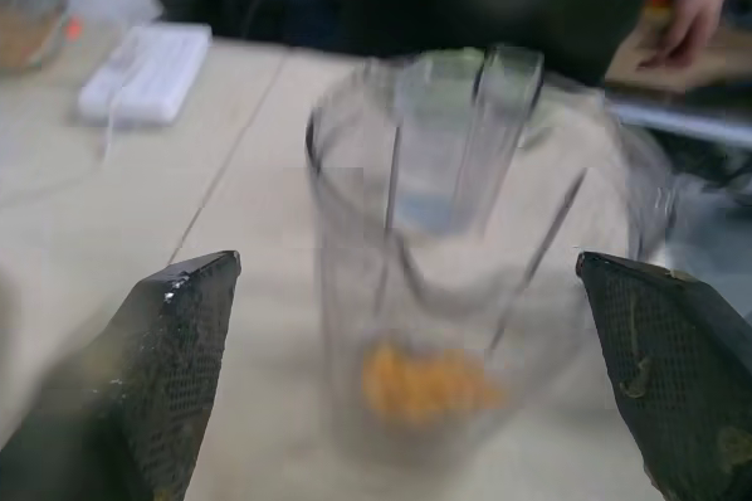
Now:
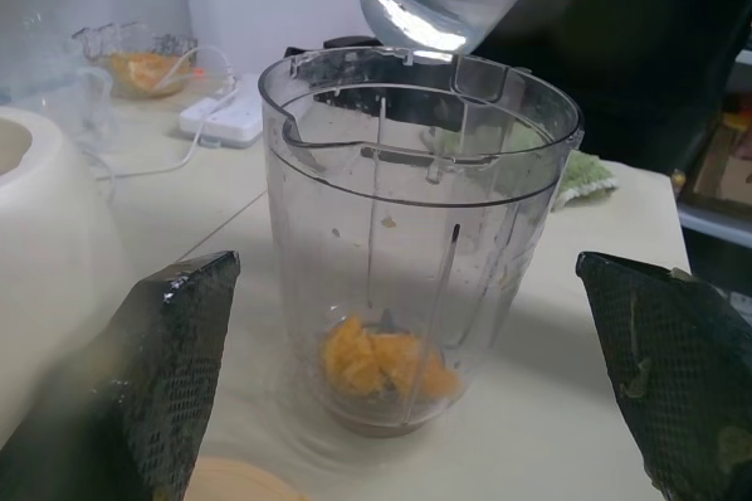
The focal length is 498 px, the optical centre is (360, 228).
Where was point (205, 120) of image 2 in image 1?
[116, 99]
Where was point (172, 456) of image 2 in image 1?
on the gripper
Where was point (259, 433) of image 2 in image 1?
[330, 490]
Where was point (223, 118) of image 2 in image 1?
[136, 93]
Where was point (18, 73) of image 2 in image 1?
out of view
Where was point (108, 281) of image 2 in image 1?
hidden
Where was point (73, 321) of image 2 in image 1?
hidden
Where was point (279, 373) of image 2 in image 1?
[323, 413]
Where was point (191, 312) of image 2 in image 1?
on the gripper
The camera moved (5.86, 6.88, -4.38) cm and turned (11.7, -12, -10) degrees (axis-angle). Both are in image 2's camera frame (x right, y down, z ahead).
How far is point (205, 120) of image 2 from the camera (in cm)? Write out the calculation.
Same point in image 1: (116, 99)
Lens distortion: small
Without the rotation = (116, 99) rotated by (-11.7, 12, 10) degrees = (255, 181)
Shift in y = 181 - 120 = 61 px
Pixels from centre = 181 - 228 = -47 px
Depth = (focal length * move down - pixels from centre * move ahead) / shift = (498 * 6.88 - (-47) * (-4.38)) / 61 = (3426.24 - 205.86) / 61 = 3220.38 / 61 = 52.8 cm
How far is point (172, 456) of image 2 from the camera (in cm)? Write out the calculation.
Same point in image 1: it moves with the camera, so can't triangulate
Depth by eye ~ 6.7 cm
